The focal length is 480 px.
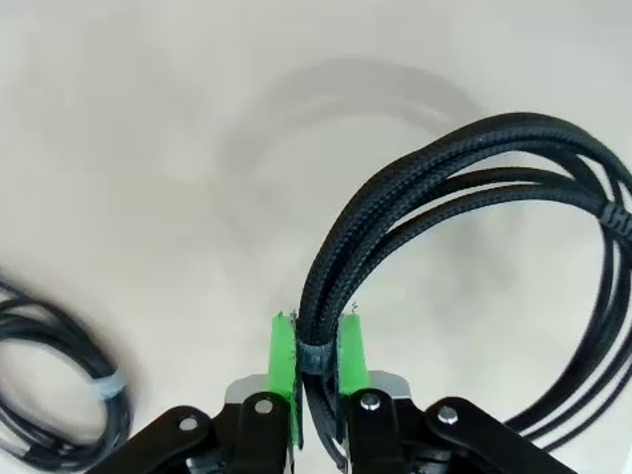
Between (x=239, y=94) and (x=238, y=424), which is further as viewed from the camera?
(x=239, y=94)

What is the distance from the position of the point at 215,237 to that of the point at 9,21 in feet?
0.493

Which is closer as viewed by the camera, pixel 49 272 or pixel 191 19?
pixel 191 19

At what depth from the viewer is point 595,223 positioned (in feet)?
0.765

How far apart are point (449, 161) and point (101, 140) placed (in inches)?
6.44

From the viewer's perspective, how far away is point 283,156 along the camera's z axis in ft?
0.706

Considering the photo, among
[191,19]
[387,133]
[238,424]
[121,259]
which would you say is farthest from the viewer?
[121,259]

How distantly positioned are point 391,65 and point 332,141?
0.043 m

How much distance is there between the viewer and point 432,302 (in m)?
0.249

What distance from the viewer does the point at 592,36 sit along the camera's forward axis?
0.630 feet

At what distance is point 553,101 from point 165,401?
27.4 centimetres

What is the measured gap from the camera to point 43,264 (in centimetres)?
23.6

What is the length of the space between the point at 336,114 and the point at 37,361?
0.770 ft

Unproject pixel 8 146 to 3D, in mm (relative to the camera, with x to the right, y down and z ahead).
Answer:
(-157, -45, 208)

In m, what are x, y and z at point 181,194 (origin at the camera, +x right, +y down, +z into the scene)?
(-0.064, -0.020, 0.222)

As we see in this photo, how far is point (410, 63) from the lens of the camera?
0.651 ft

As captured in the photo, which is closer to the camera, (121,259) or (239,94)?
(239,94)

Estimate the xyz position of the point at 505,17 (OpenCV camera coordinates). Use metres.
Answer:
(0.085, -0.098, 0.190)

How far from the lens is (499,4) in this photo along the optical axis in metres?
0.187

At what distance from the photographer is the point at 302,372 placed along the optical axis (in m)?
0.138

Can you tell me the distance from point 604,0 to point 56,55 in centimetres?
26.4

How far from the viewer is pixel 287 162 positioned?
21.6 cm

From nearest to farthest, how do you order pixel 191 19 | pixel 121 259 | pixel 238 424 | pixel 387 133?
1. pixel 238 424
2. pixel 191 19
3. pixel 387 133
4. pixel 121 259
